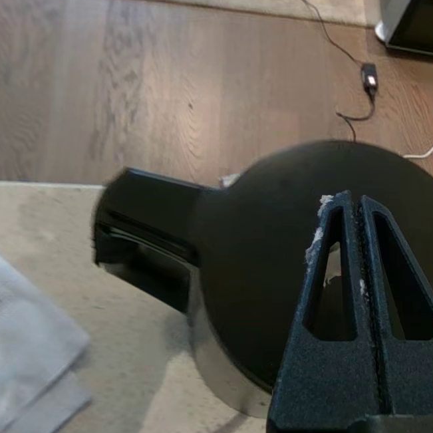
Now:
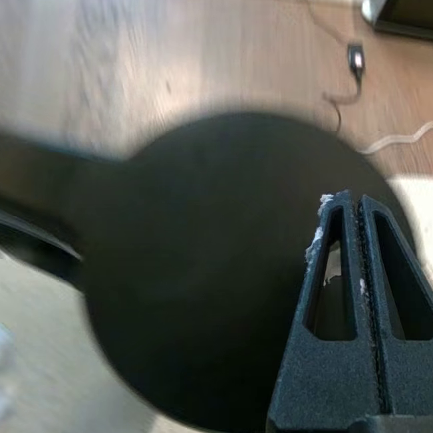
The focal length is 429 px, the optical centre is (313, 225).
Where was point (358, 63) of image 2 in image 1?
[372, 82]
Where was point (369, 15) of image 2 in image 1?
[382, 35]
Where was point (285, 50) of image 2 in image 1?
[301, 70]
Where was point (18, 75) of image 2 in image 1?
[50, 94]
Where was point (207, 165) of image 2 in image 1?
[293, 200]
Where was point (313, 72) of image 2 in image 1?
[329, 91]
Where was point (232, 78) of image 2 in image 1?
[251, 97]
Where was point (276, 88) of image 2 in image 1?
[293, 106]
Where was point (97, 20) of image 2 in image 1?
[124, 42]
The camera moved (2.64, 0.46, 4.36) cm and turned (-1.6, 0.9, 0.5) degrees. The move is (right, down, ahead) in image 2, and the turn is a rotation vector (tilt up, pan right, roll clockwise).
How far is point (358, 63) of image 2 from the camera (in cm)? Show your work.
Same point in image 1: (372, 82)
Lens distortion: small
Without the rotation = (372, 82) rotated by (1.6, -0.9, -0.5) degrees = (364, 68)
Shift in x = 364 - 358 = 6 px, too small to triangulate
Depth: about 149.3 cm
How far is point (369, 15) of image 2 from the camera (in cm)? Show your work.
Same point in image 1: (382, 35)
Lens distortion: small
Without the rotation = (382, 35) rotated by (1.6, -0.9, -0.5) degrees = (374, 20)
Shift in x = 374 - 369 = 5 px, too small to triangulate
Depth: about 158.7 cm
